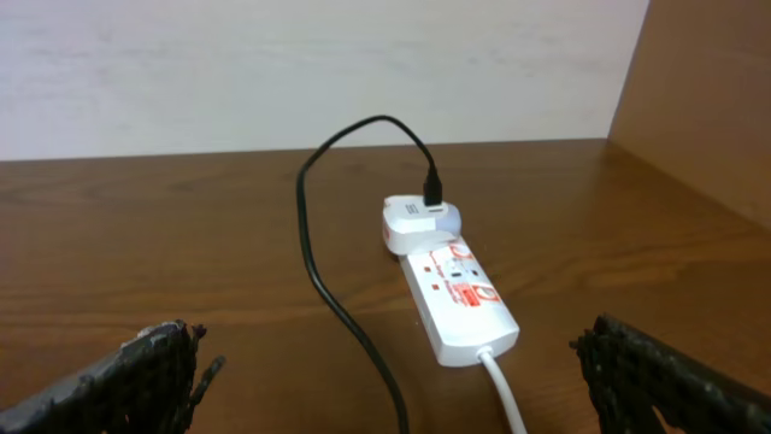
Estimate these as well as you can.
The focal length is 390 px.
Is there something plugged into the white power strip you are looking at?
Yes, a white adapter is plugged into it.

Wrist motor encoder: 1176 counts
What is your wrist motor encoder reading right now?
My wrist motor encoder reads 1176 counts.

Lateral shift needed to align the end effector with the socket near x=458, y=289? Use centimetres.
Something like 6.1 cm right.

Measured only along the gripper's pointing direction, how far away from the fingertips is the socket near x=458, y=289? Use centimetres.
Close to 19.1 cm.

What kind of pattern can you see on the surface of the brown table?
Wood grain

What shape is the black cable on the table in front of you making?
A curved arch

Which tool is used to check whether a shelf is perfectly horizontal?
A spirit level

